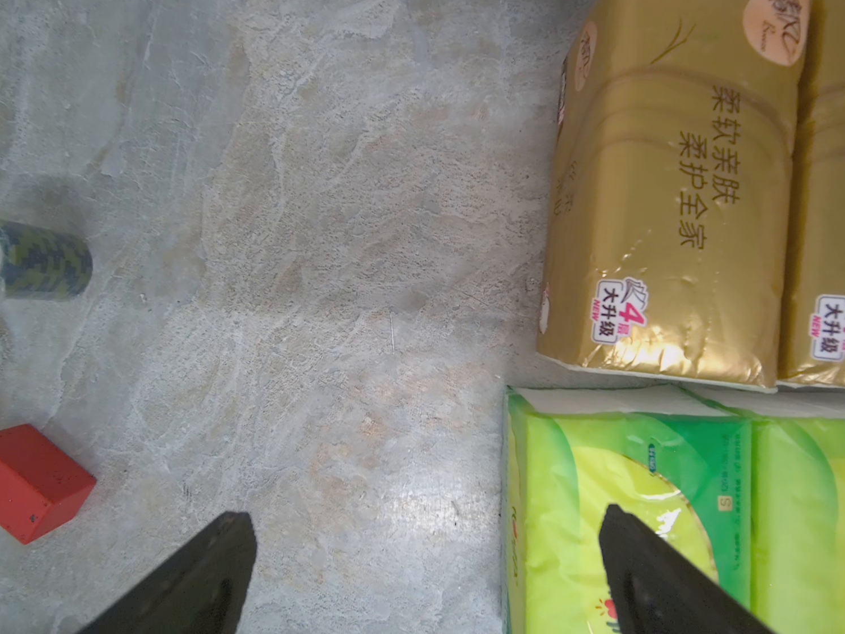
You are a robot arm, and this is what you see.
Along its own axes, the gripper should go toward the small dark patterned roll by 21 cm left and 2 cm up.
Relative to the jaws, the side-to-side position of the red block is 22 cm left.
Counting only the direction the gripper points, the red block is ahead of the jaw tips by 8 cm.
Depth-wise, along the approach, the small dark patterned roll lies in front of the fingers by 12 cm.
